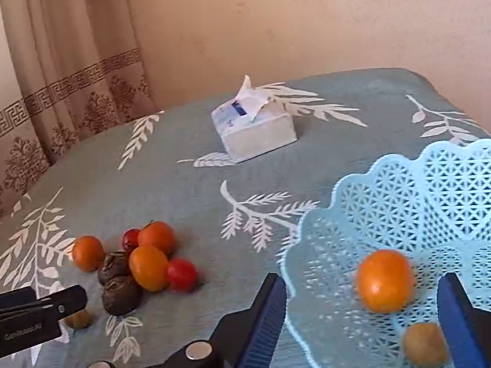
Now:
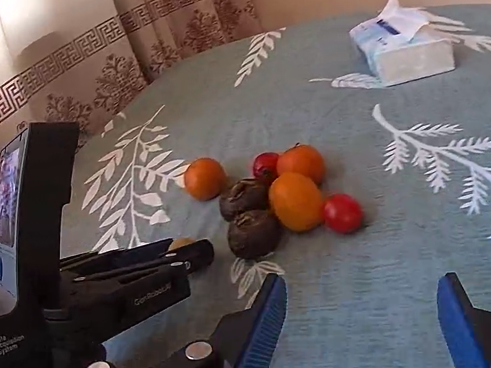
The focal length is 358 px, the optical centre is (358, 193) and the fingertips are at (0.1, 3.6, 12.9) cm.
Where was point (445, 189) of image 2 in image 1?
[266, 249]
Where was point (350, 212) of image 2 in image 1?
[188, 274]
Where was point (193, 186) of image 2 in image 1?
[79, 260]
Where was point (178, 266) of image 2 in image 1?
[48, 309]
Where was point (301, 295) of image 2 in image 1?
[151, 342]
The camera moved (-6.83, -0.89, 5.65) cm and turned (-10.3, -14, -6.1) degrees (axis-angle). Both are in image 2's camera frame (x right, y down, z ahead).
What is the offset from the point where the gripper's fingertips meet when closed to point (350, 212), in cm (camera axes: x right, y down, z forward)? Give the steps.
In image 1: (188, 274)
Lens distortion: too large to triangulate
Depth by eye ≈ 23.1 cm
Right of the camera = (x - centre x) · depth / focal length = (350 - 358) · 23.1 / 358 = -0.5 cm
Down from the camera = (y - centre y) · depth / focal length = (212 - 193) · 23.1 / 358 = 1.2 cm
Offset = (right, down, depth) - fingertips = (-0.5, 1.2, 23.1) - (0.1, 3.6, 12.9) = (-0.6, -2.4, 10.2) cm
Would the fingertips close on that exact spot? no
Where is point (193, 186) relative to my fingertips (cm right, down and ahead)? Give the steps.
In image 1: (79, 260)
Lens distortion: too large to triangulate
Depth by eye ≈ 28.7 cm
Right of the camera ≈ -14.3 cm
Down from the camera ≈ -0.6 cm
Offset = (right, down, depth) - fingertips = (-14.3, -0.6, 28.7) - (0.1, 3.6, 12.9) = (-14.4, -4.2, 15.8) cm
Would the fingertips close on that exact spot? no
